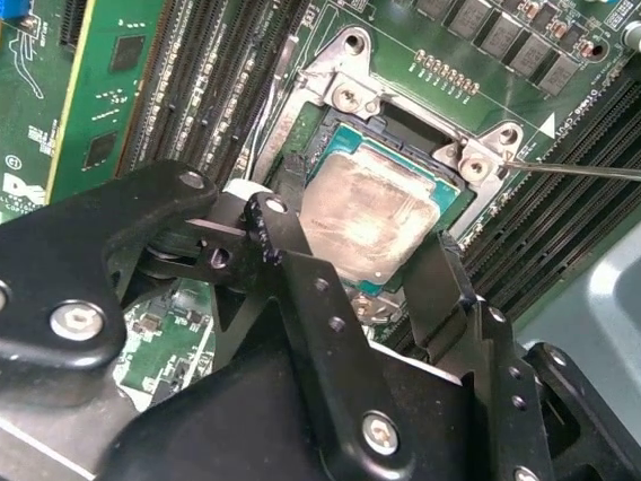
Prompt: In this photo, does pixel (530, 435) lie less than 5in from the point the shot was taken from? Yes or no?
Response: yes

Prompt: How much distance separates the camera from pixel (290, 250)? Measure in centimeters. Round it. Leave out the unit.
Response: 10

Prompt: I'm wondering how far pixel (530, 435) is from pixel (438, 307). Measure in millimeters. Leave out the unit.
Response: 54

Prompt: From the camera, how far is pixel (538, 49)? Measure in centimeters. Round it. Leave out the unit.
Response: 12

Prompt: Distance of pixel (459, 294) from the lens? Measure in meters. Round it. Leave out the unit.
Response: 0.12

